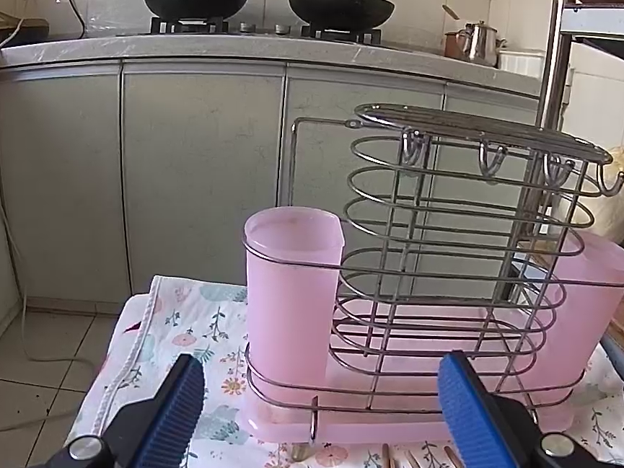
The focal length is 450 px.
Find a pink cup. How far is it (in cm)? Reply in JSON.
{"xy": [288, 298], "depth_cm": 25.7}
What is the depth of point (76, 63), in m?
0.875
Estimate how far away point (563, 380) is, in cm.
30.1
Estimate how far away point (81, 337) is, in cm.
109.4
